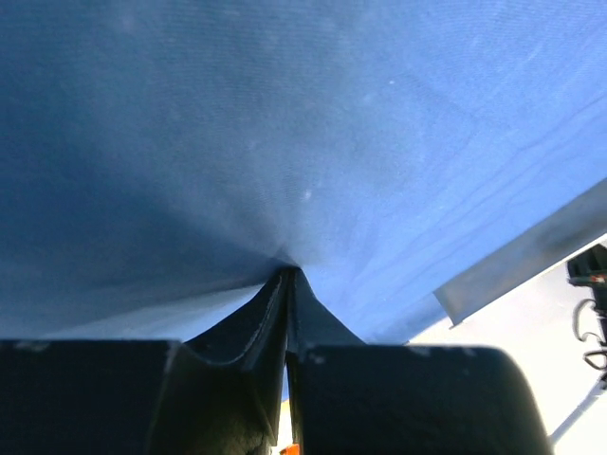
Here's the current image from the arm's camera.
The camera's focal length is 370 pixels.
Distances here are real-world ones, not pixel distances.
distance from pixel (559, 27) to pixel (42, 102) is roughly 11.0 centimetres
Of the pair pixel (272, 328) and pixel (280, 225), the one farther out is pixel (280, 225).
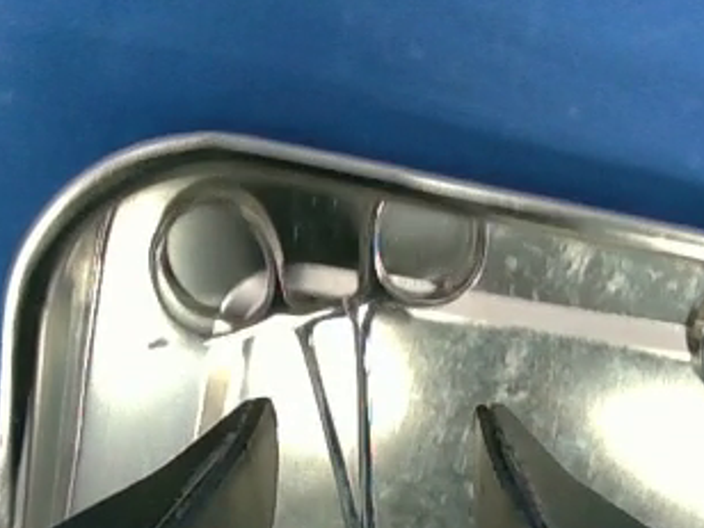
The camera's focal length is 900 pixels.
distance from pixel (570, 341) to pixel (133, 216) is roughly 9.3 centimetres
Of the pair pixel (401, 451) and pixel (133, 216), the one farther out is pixel (401, 451).
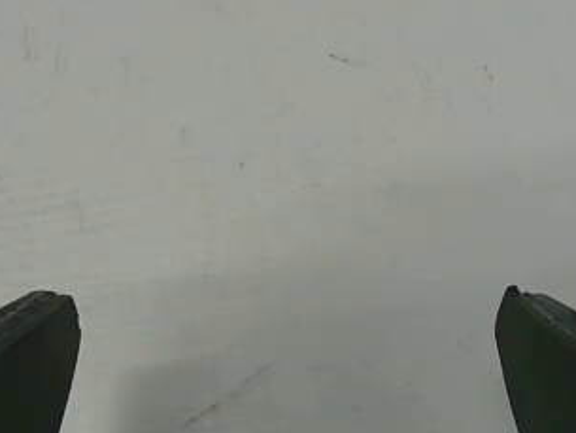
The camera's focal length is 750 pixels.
distance from pixel (21, 87) to pixel (497, 382) is roughly 15.7 centimetres
Of the pair pixel (14, 95) and pixel (284, 430), the one farther out is pixel (14, 95).
